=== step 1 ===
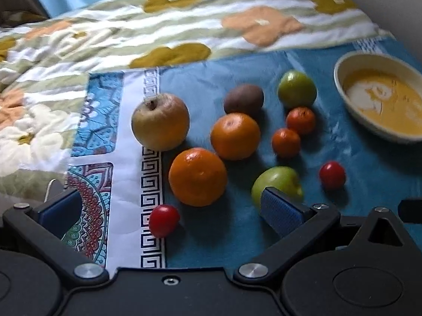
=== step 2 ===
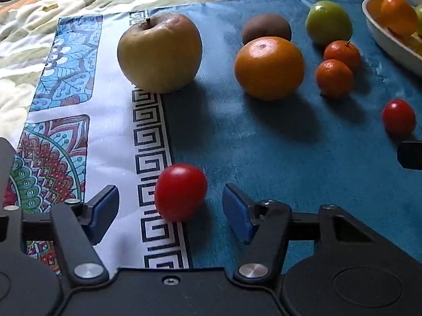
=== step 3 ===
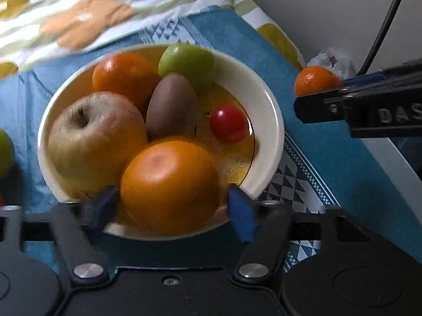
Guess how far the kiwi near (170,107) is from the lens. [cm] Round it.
~21 centimetres
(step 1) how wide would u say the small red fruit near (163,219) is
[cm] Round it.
~3 centimetres
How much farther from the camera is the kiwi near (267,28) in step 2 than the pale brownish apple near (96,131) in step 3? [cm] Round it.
8 centimetres
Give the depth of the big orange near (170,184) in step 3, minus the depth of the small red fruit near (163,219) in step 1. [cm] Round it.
-13 centimetres
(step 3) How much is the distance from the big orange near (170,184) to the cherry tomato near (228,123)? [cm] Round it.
~10 centimetres
